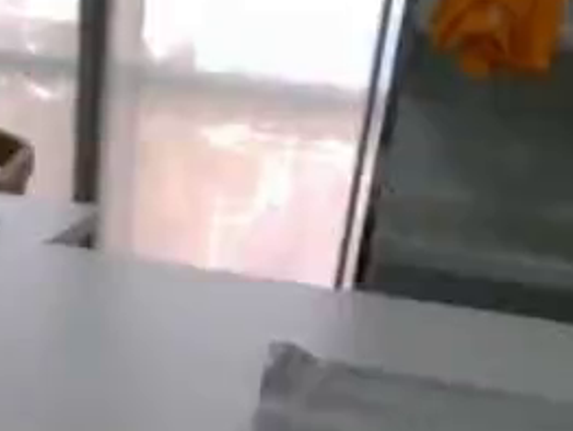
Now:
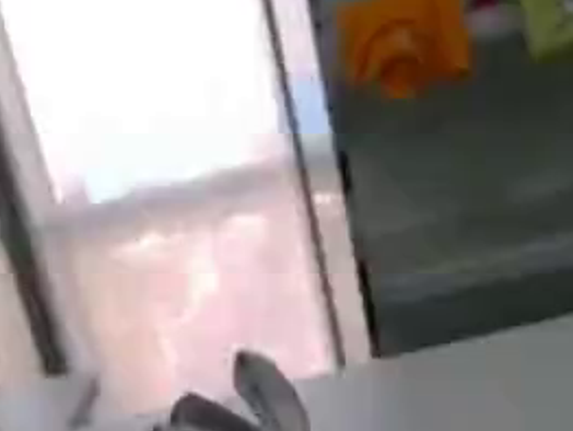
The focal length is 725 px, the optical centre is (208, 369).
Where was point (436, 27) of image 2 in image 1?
[529, 20]
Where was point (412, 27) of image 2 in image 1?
[506, 12]
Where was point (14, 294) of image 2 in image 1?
[72, 121]
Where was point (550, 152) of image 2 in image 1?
out of view
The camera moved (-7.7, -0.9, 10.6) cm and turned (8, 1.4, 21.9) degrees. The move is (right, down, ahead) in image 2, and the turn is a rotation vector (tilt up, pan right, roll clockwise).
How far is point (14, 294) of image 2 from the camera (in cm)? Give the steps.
In image 1: (72, 121)
Lens distortion: small
Without the rotation = (72, 121) rotated by (-8, -1.4, -21.9) degrees = (-4, 295)
Parallax in x = -4 - 14 = -18 px
Pixels from centre = -4 - 208 = -212 px
Depth = (focal length * move right - pixels from centre * move ahead) / parallax = (725 * (-7.7) - (-212) * 10.6) / (-18) = (-5582.5 - (-2247.2)) / (-18) = -3335.3 / (-18) = 185.3 cm
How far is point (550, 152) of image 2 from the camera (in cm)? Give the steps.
In image 1: out of view, so can't triangulate
Depth ≈ 145.0 cm
